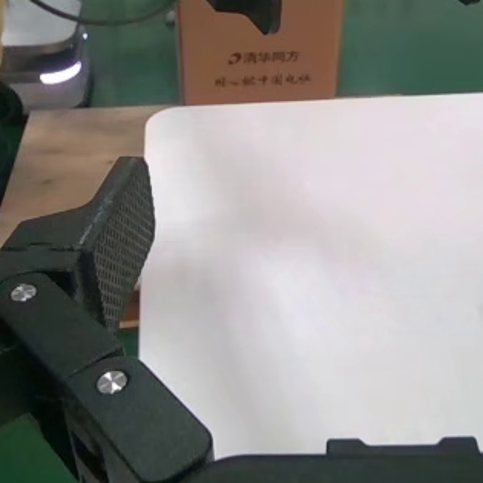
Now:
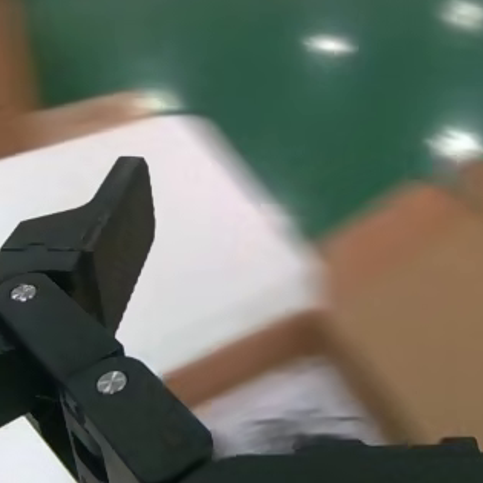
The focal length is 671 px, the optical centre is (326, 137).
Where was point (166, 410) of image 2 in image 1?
on the gripper
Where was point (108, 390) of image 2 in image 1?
on the gripper
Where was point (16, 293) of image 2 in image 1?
on the gripper
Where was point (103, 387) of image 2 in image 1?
on the gripper
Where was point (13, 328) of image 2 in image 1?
on the gripper
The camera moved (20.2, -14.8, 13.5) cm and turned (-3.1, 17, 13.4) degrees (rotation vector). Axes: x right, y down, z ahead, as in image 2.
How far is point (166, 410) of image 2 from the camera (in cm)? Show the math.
In image 1: it moves with the camera, so can't triangulate
Depth by eye ~ 7.7 cm
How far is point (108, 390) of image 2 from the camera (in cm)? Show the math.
In image 1: it moves with the camera, so can't triangulate
Depth by eye ~ 8.0 cm
